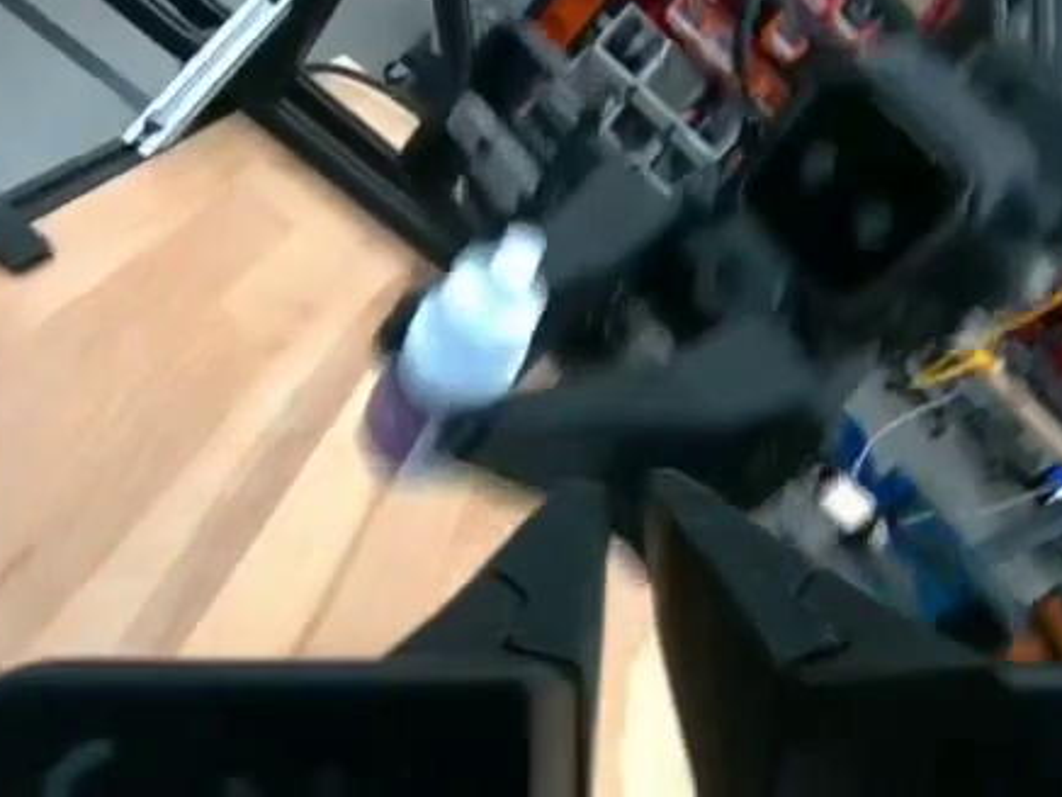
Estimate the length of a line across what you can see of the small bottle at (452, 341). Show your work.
True span ≈ 1.6 cm
Opposite edges: (413, 321), (517, 375)
Span in pixels = √((517 − 413)² + (375 − 321)²) = 117 px
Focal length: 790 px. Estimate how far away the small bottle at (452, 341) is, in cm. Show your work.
Distance = focal length × true span / span in pixels = 790 × 1.6 / 117 = 10.8 cm
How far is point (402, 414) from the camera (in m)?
0.115
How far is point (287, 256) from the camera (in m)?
0.507
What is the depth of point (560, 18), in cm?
227.9
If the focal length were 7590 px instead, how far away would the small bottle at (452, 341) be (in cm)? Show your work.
Distance = focal length × true span / span in pixels = 7590 × 1.6 / 117 = 103.8 cm
